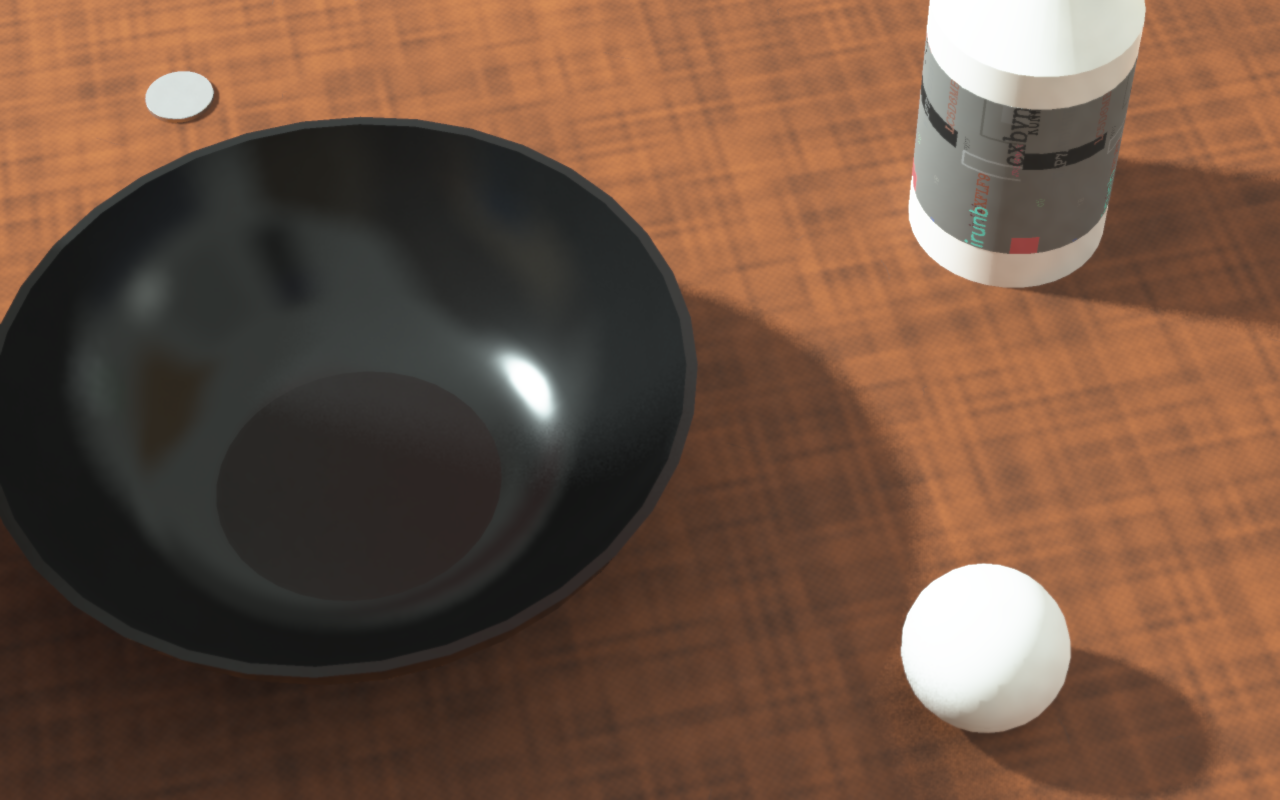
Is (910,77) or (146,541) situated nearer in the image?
(146,541)

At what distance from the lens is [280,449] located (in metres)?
0.693

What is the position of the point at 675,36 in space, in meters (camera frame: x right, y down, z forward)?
(0.012, -0.119, 0.801)

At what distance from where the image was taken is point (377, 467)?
688 mm

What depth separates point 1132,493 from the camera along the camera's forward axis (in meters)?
0.683

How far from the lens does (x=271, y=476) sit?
0.687 m

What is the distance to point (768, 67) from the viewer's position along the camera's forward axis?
79.1cm

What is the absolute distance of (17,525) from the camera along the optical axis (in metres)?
0.617

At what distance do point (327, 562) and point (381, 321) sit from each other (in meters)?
0.083

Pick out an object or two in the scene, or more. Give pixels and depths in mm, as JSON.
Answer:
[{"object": "coin", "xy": [179, 97], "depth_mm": 784}]

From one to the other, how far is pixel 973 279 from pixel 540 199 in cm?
13.4

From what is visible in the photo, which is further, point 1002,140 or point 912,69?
point 912,69

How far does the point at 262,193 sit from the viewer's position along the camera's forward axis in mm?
708

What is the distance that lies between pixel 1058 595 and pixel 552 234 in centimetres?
17.4

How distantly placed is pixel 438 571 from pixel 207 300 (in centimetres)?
11.0

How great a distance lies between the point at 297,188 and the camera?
0.710 metres

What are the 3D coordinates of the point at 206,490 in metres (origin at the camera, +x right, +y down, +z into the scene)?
(-0.121, 0.025, 0.683)
